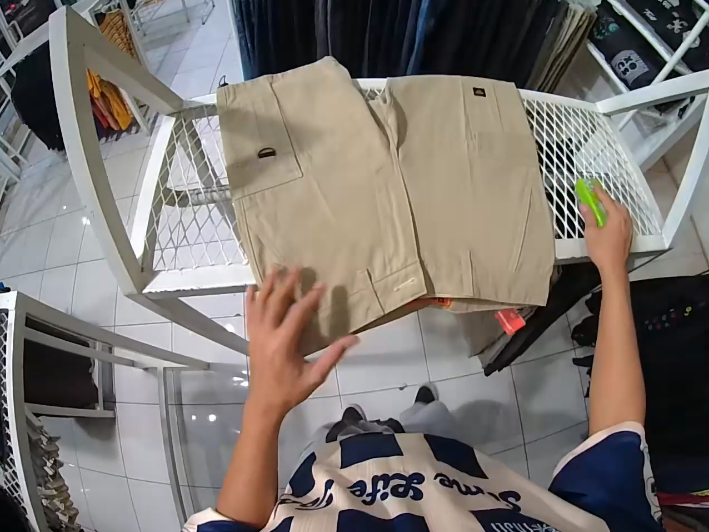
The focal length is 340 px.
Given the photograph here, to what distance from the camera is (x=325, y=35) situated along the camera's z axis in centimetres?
108.4

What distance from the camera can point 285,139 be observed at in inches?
20.28

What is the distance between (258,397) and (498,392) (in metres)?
1.323

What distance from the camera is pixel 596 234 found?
16.44 inches

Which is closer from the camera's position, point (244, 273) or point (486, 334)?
point (244, 273)

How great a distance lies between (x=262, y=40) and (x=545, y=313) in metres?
1.301

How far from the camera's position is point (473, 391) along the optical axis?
138.1cm

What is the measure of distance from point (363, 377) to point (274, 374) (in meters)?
1.150

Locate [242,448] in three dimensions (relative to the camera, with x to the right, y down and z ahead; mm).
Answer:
(-144, 219, 361)

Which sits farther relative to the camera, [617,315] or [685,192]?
[685,192]

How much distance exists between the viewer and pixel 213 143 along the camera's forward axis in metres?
0.532

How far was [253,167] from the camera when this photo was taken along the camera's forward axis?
19.38 inches

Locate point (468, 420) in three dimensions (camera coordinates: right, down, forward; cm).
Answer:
(48.4, 68.6, 134.3)

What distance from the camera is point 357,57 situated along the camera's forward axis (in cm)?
118.3

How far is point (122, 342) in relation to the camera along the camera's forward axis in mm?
1407

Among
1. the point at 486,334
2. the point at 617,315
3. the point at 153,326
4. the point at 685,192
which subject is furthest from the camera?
the point at 153,326

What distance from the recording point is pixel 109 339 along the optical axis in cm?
140.8

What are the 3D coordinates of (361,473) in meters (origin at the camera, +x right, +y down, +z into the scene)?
(0.000, 0.239, 0.344)

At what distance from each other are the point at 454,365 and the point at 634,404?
1.177 m

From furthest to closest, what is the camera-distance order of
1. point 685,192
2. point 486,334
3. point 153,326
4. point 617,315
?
point 153,326, point 486,334, point 685,192, point 617,315

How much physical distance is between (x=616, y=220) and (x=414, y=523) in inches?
18.94

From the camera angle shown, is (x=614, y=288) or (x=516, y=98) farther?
(x=516, y=98)

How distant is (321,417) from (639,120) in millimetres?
2115
